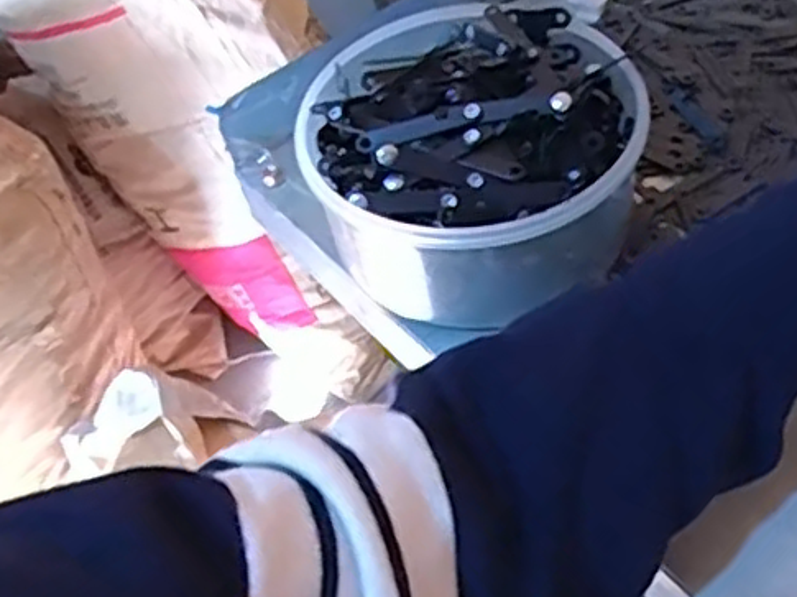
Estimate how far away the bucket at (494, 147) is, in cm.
42.8
